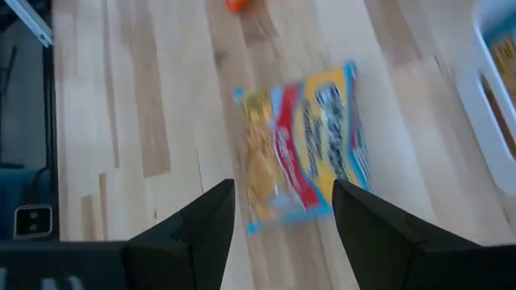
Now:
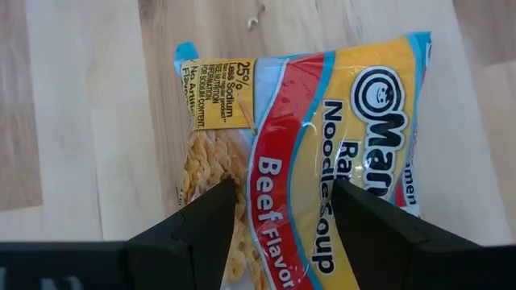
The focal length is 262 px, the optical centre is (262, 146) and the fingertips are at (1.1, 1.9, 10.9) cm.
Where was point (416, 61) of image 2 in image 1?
[345, 77]
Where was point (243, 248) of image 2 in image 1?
[278, 172]
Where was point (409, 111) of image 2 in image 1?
[344, 99]
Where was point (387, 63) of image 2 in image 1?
[331, 80]
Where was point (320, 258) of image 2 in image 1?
[312, 172]
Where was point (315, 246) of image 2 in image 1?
[309, 168]
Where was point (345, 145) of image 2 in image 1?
[315, 121]
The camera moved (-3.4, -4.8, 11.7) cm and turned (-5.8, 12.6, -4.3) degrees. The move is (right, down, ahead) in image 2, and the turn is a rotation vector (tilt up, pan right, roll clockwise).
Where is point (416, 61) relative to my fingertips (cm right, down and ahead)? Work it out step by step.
In image 1: (345, 77)
Lens distortion: small
Corrected for the turn = (345, 77) rotated by (5.8, -12.6, 4.3) degrees = (292, 56)
Shift in x = 292 - 416 = -124 px
Pixels from centre = 292 - 262 = 30 px
Depth = (focal length × move right - pixels from centre × move ahead) / shift = (262 × (-3.4) - 30 × 11.7) / (-124) = (-890.8 - 351) / (-124) = -1241.8 / (-124) = 10.0 cm
Right of the camera = (x - centre x) × depth / focal length = (416 - 262) × 10.0 / 262 = 5.9 cm
Down from the camera = (y - centre y) × depth / focal length = (61 - 146) × 10.0 / 262 = -3.2 cm
From the fingertips = (right, down, depth) - fingertips = (5.9, -3.2, 10.0) - (1.1, 1.9, 10.9) = (4.8, -5.1, -0.9) cm
Is that point where the fingertips would close? no
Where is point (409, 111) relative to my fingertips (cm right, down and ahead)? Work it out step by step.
In image 1: (344, 99)
Lens distortion: small
Corrected for the turn = (344, 99) rotated by (5.8, -12.6, 4.3) degrees = (289, 78)
Shift in x = 289 - 409 = -120 px
Pixels from centre = 289 - 262 = 27 px
Depth = (focal length × move right - pixels from centre × move ahead) / shift = (262 × (-3.4) - 27 × 11.7) / (-120) = (-890.8 - 315.9) / (-120) = -1206.7 / (-120) = 10.1 cm
Right of the camera = (x - centre x) × depth / focal length = (409 - 262) × 10.1 / 262 = 5.7 cm
Down from the camera = (y - centre y) × depth / focal length = (111 - 146) × 10.1 / 262 = -1.3 cm
From the fingertips = (right, down, depth) - fingertips = (5.7, -1.3, 10.1) - (1.1, 1.9, 10.9) = (4.6, -3.2, -0.8) cm
Is that point where the fingertips would close? no
